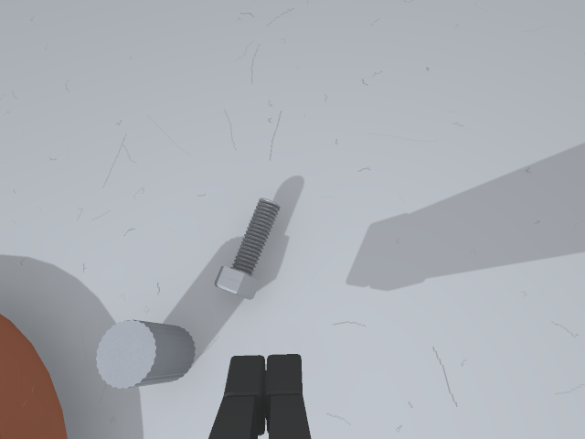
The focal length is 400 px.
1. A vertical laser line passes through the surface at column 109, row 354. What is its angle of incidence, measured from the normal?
around 0 deg
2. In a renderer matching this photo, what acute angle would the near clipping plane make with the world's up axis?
around 69 deg
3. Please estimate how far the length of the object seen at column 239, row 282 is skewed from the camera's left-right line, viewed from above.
around 69 deg
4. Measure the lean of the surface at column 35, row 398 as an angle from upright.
around 71 deg
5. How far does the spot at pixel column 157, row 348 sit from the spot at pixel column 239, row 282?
around 4 cm
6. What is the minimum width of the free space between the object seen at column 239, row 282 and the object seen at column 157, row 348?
around 2 cm
